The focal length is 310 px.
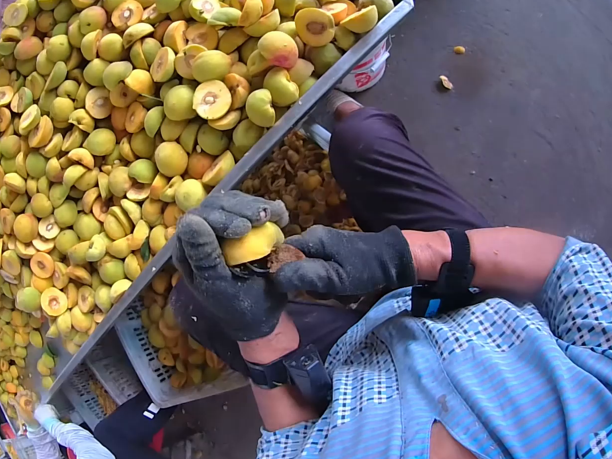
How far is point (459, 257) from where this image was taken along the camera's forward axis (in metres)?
0.264

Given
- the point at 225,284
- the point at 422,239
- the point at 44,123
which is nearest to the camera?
the point at 225,284

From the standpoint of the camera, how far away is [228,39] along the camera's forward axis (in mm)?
424

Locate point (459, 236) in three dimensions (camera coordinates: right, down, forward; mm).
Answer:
(154, 9, 279)

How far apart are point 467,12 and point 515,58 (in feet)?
0.723

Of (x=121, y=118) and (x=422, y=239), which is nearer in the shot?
(x=422, y=239)

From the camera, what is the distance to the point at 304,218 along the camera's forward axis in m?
0.716

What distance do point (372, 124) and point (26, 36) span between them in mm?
748

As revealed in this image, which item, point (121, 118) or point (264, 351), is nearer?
point (264, 351)

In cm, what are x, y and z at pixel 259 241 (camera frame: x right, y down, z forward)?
(-3.7, 1.0, 24.1)

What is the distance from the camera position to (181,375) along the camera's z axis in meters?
0.738

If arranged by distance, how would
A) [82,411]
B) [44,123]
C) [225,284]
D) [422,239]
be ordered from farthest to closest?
[82,411]
[44,123]
[422,239]
[225,284]

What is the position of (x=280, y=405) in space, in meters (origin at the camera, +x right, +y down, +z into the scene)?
(-0.021, 0.196, 0.299)

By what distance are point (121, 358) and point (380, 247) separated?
3.216 ft

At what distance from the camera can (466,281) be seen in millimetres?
270

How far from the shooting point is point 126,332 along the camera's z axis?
71.3 centimetres

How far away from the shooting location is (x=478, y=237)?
26.9cm

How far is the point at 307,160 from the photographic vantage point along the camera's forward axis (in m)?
0.741

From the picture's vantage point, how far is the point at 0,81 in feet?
1.210

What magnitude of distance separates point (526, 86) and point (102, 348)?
5.327 ft

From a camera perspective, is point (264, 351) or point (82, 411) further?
point (82, 411)

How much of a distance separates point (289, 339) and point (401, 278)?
0.128 meters

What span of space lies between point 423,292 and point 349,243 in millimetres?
111
